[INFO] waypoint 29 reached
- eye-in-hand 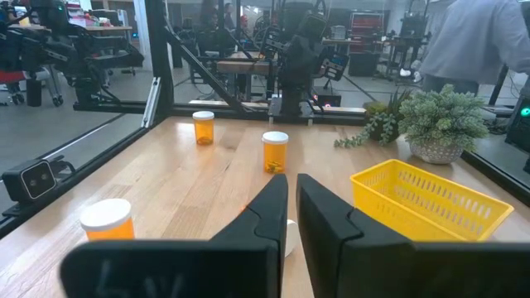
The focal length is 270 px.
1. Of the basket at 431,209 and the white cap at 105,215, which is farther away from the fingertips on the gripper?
The basket.
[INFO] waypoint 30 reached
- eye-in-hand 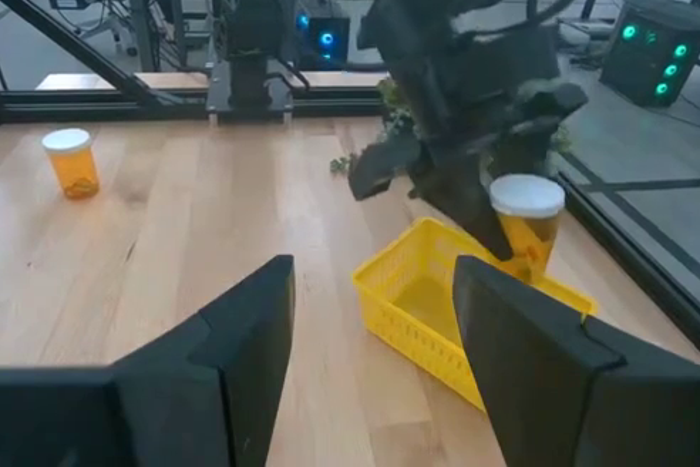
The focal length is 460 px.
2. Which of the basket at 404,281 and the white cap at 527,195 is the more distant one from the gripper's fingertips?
The basket.
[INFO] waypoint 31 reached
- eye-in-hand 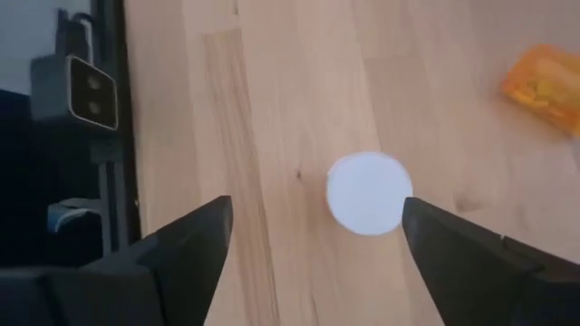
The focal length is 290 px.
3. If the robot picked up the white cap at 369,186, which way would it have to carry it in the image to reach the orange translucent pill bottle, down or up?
Up.
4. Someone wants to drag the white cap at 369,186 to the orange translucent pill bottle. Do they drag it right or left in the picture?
Right.
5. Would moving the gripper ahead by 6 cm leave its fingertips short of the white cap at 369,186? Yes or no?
No.
